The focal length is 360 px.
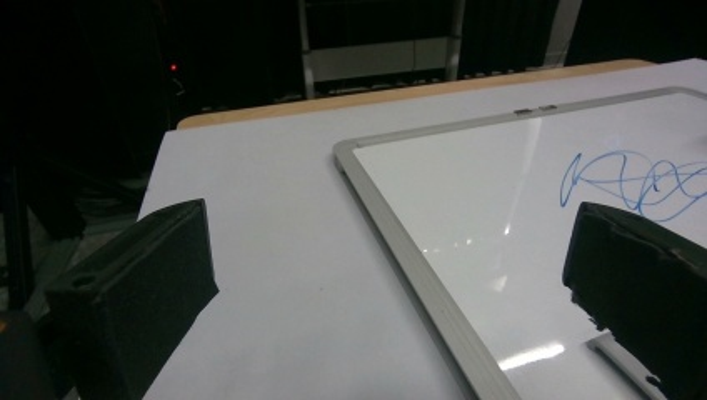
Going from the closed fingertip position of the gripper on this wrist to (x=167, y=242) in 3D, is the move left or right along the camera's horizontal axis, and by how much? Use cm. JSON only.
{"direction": "left", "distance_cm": 4.6}

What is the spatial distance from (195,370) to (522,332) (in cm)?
16.5

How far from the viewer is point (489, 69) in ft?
7.320

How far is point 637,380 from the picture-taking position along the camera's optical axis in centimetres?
15.1

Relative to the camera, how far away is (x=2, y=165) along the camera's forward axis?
104.8 centimetres

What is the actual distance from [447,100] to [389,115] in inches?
3.45

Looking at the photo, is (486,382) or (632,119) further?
(632,119)

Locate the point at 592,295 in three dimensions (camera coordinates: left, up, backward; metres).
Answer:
(-0.054, -0.022, -0.081)

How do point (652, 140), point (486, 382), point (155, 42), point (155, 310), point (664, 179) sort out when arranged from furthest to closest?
1. point (155, 42)
2. point (652, 140)
3. point (664, 179)
4. point (486, 382)
5. point (155, 310)

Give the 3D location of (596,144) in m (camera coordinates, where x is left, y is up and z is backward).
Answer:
(-0.226, 0.052, -0.335)

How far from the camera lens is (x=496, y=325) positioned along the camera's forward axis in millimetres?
185

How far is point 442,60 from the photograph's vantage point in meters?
1.878

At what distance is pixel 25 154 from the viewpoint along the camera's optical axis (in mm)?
1135

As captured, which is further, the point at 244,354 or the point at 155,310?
the point at 244,354

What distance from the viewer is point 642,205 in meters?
0.259

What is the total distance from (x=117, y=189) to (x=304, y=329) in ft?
4.822

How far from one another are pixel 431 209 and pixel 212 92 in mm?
1948

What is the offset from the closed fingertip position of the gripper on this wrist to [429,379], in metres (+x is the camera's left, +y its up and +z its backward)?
(-0.026, -0.077, -0.057)

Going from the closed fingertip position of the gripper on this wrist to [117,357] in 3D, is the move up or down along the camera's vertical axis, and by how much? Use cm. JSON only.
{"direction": "down", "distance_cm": 1.8}

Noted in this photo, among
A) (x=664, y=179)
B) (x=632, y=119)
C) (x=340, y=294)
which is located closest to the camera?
(x=340, y=294)

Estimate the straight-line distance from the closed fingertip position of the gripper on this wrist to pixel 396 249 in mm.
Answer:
119

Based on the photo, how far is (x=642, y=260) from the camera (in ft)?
0.224

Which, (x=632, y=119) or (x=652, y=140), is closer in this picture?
(x=652, y=140)

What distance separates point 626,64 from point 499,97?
0.363 metres

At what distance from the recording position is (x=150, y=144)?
1266 millimetres

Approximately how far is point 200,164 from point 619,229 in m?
0.349

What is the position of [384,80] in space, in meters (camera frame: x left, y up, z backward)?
(-0.160, 0.625, -1.891)
